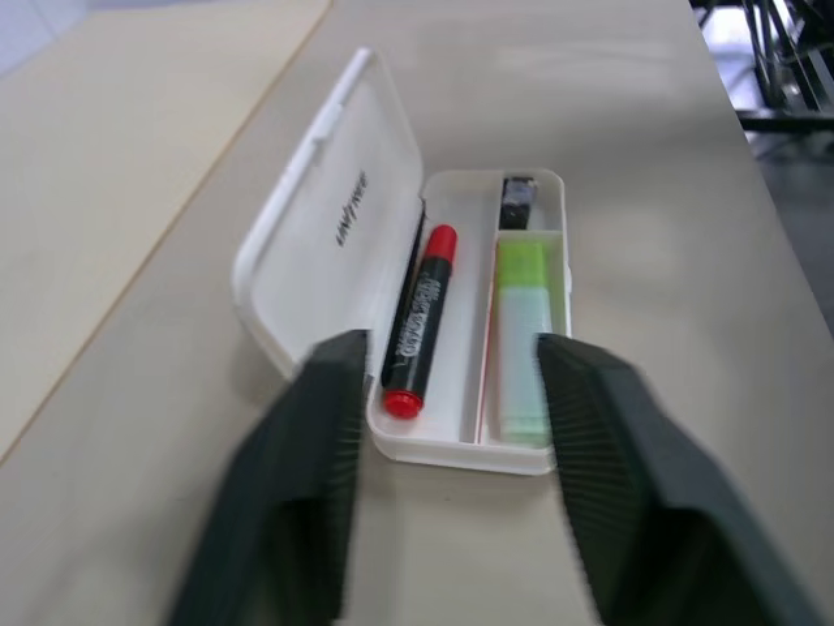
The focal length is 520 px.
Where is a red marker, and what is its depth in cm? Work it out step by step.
Location: (418, 335)
Endpoints: (407, 317), (439, 324)
Span in pixels = sqrt((439 - 407)**2 + (324 - 317)**2) = 33 px
Real span ~ 1.5 cm
Distance = focal length * real span / span in pixels = 520 * 1.5 / 33 = 23.6 cm
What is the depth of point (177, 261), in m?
0.32
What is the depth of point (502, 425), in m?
0.21
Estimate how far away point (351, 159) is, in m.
0.23
